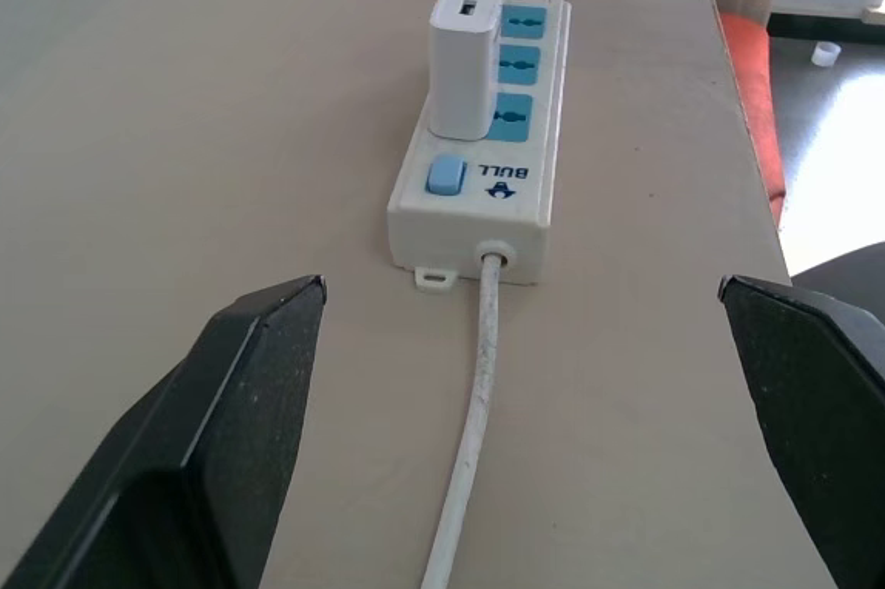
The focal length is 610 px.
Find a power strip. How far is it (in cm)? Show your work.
Position in the image: (472, 196)
Endpoints: (414, 134), (555, 149)
Apparent size = sqrt((555 - 414)**2 + (149 - 134)**2) = 142 px
True size ~ 5.1 cm
Depth = focal length * true size / apparent size = 610 * 5.1 / 142 = 21.9 cm
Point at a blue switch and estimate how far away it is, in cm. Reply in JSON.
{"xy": [444, 179], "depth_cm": 20.1}
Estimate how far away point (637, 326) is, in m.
0.211
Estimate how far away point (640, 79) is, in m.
0.318
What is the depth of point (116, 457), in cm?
5.9
